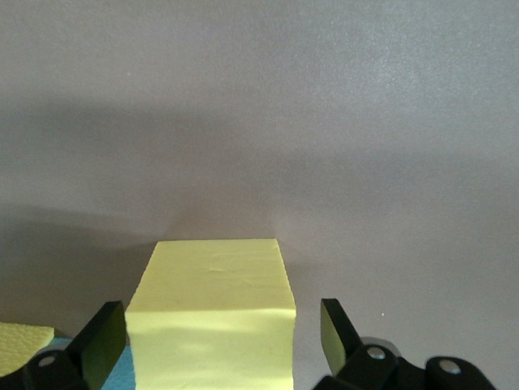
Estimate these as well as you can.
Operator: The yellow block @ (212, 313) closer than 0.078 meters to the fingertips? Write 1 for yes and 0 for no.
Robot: 1
